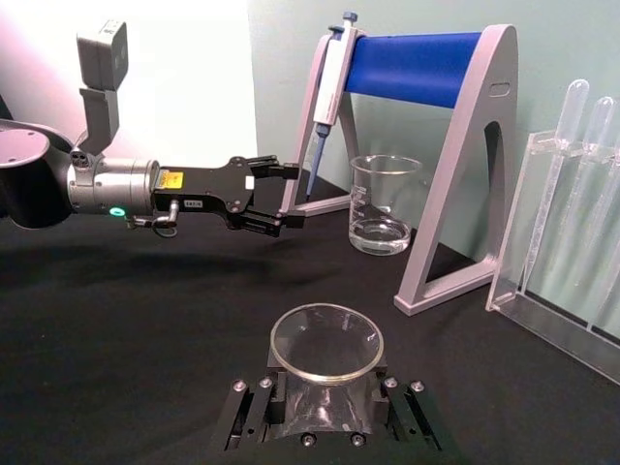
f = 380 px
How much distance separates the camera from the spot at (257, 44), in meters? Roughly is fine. 0.96 meters
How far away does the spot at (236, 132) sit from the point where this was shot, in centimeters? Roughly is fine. 107 centimeters
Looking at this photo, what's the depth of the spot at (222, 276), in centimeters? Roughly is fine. 46 centimeters
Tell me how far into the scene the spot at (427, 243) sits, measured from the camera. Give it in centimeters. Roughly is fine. 38 centimeters
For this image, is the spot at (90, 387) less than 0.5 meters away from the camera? yep
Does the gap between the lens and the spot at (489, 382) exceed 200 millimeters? yep
